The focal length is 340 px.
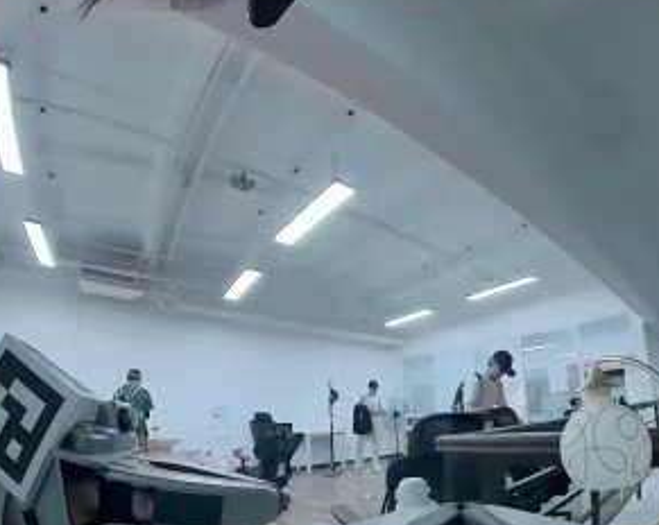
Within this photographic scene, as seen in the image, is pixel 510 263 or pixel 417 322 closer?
pixel 510 263

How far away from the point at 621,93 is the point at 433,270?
3.776 metres

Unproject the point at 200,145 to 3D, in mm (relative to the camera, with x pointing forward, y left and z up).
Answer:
(3446, 1250, 1104)

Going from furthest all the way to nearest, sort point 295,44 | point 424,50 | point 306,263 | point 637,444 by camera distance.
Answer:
point 306,263, point 424,50, point 295,44, point 637,444

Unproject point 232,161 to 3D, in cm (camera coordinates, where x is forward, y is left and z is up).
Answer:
(373.0, 101.1, 102.3)

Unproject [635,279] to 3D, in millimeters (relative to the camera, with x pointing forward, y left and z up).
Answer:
(2409, -2865, -26)

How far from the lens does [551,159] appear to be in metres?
1.712

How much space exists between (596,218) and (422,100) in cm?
181.8

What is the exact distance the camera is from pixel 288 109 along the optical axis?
3.080 metres

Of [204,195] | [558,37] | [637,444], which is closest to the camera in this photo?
[637,444]

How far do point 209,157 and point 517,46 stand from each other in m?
2.944

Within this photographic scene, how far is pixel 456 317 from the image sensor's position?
5.587 m

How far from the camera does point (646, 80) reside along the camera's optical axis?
1.769m

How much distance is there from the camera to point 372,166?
11.824 ft

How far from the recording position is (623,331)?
336.4 centimetres

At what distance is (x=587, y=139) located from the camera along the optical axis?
236.2 cm

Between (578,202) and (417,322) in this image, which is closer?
(578,202)

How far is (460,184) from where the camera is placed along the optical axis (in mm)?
3603

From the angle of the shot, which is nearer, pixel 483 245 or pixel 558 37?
pixel 558 37

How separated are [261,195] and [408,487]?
3.895 metres

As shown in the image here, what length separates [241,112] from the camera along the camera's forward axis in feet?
10.296

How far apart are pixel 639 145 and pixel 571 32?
1323 millimetres

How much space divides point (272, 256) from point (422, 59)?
4397 millimetres
